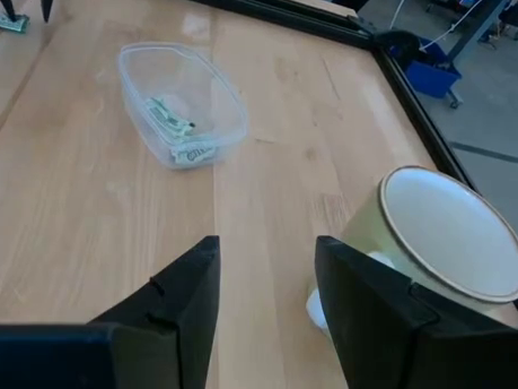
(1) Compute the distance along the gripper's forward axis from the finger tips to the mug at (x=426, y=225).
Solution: Roughly 87 millimetres.
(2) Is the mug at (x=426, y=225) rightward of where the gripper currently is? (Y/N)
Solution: Y
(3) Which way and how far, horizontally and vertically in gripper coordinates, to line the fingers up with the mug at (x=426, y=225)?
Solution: Right 99 millimetres; down 36 millimetres.
